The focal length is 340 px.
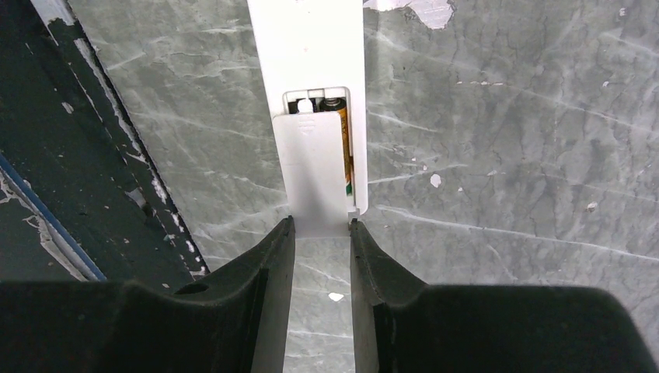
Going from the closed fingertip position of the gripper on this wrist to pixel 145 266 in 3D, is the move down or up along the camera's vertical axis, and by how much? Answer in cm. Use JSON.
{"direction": "down", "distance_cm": 2.9}

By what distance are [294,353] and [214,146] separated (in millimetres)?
192

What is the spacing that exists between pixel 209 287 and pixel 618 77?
0.18 metres

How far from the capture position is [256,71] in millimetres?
134

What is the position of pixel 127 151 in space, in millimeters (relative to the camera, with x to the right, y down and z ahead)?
(-94, -15, 151)

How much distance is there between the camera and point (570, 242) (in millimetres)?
205

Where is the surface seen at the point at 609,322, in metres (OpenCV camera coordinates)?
(0.026, 0.013, 0.031)

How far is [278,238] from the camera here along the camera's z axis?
0.386ft

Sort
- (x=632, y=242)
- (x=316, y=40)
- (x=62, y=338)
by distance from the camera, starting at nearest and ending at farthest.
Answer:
(x=62, y=338)
(x=316, y=40)
(x=632, y=242)

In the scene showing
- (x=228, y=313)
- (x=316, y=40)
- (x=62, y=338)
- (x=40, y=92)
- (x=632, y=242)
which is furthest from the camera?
(x=632, y=242)

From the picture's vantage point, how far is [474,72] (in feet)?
0.45

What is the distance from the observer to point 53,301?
1.29 inches

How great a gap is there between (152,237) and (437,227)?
158 millimetres

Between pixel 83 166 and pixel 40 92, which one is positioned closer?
pixel 40 92

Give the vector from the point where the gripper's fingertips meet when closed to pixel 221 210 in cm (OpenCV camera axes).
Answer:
(-5.3, -0.5, 2.6)

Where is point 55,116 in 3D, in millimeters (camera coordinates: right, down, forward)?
(-118, -29, 140)

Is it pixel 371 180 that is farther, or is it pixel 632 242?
pixel 632 242

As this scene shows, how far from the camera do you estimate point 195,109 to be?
14.2cm

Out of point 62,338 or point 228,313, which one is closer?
point 62,338

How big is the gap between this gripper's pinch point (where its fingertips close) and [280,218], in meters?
0.04

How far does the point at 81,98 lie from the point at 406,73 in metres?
0.13

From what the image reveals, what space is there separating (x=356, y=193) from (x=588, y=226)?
152 millimetres

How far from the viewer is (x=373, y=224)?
18.7cm

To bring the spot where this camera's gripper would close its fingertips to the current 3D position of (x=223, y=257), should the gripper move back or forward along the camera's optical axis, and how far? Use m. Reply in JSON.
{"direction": "forward", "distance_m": 0.048}

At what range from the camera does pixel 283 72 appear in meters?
0.11

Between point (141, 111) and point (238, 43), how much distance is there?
0.172ft

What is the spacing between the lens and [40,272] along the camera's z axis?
18.9 cm
